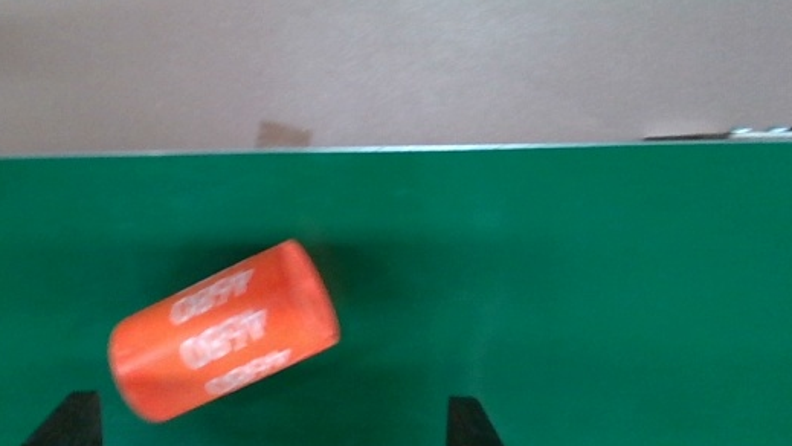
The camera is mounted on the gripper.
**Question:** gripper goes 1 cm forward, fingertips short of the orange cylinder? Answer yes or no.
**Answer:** Yes

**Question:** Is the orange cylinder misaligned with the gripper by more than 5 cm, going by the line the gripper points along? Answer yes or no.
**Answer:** No

